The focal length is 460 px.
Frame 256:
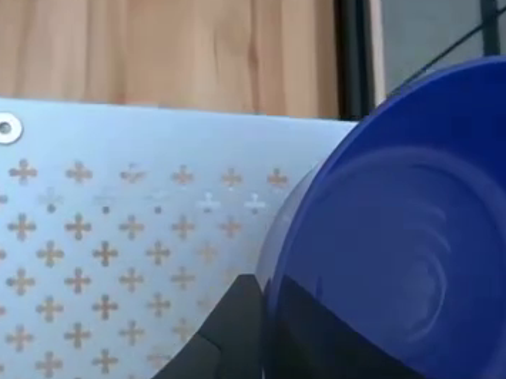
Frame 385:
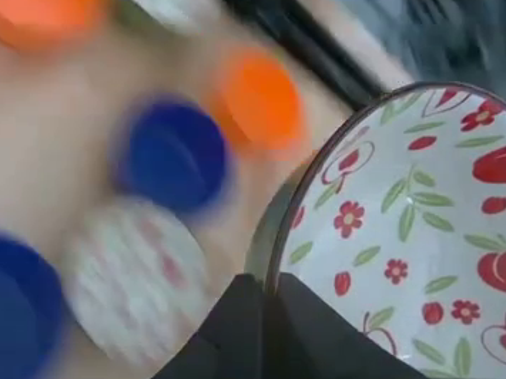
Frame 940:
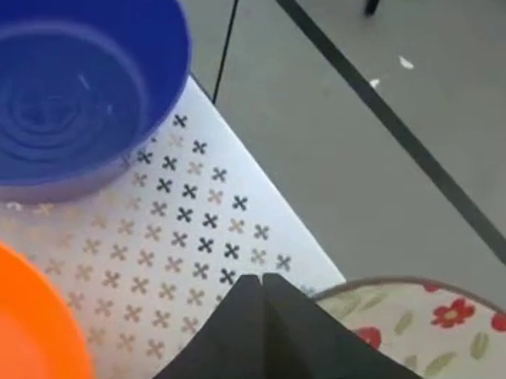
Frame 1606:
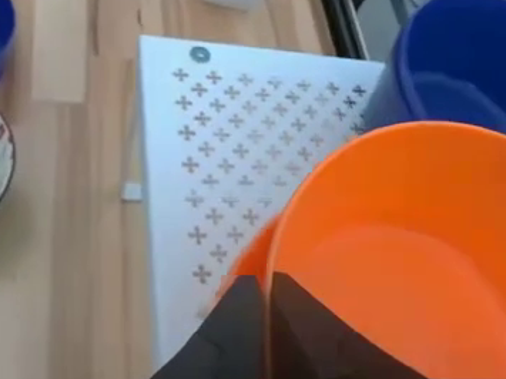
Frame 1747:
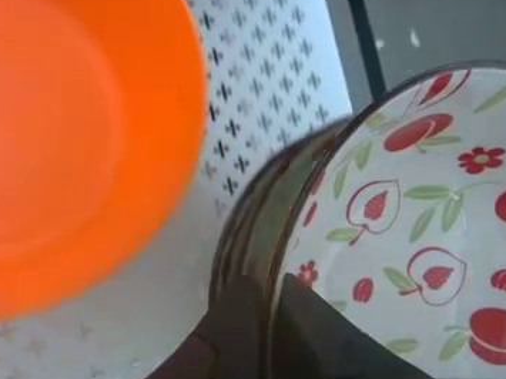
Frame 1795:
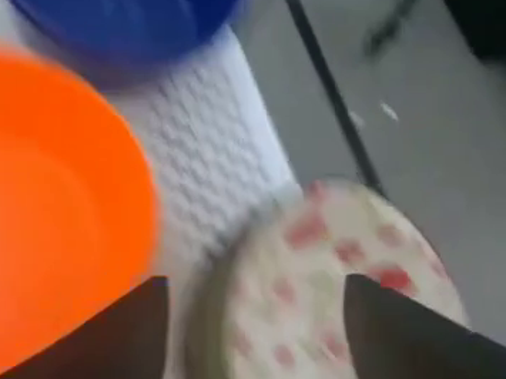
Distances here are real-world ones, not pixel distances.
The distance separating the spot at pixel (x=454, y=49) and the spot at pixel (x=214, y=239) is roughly 2225 mm.
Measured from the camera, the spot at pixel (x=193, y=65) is 269 mm away.
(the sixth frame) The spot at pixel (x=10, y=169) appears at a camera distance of 200 mm.
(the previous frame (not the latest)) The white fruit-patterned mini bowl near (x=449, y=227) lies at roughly 160 mm from the camera.
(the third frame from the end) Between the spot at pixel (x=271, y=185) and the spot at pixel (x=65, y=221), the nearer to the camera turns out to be the spot at pixel (x=271, y=185).
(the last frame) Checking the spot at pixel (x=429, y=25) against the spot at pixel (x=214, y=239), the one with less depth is the spot at pixel (x=214, y=239).
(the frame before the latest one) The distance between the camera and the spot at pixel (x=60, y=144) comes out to 165 mm.
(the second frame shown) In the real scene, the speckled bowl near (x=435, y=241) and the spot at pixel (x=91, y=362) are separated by 288 mm, point to point.
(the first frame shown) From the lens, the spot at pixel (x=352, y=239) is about 140 mm away.
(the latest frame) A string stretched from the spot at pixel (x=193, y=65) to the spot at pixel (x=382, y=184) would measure 1508 mm.
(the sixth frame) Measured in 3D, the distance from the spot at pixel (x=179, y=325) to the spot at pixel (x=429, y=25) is 2239 mm.
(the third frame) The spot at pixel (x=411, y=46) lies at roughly 1772 mm from the camera.
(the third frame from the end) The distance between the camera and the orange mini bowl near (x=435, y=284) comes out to 154 mm.
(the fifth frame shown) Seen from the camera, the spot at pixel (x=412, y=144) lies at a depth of 142 mm.
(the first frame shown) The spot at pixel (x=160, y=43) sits 314 mm from the camera.
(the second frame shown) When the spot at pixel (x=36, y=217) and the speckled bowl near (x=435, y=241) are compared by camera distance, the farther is the spot at pixel (x=36, y=217).
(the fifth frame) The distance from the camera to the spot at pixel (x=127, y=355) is 166 mm.
